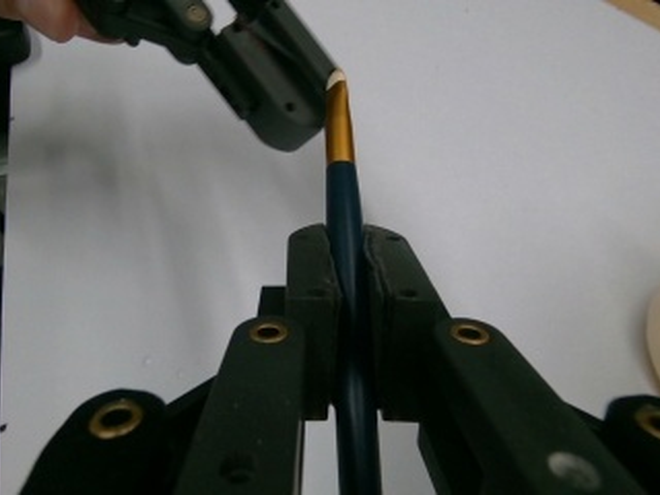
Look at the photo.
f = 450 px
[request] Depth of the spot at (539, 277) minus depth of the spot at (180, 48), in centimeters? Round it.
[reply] 8 centimeters
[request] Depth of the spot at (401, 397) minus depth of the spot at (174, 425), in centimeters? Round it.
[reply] 2 centimeters
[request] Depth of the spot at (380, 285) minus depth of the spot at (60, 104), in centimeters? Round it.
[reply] -20 centimeters
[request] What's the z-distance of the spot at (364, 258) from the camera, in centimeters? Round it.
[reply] 10 centimeters
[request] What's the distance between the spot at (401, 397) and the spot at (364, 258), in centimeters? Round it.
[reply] 3 centimeters
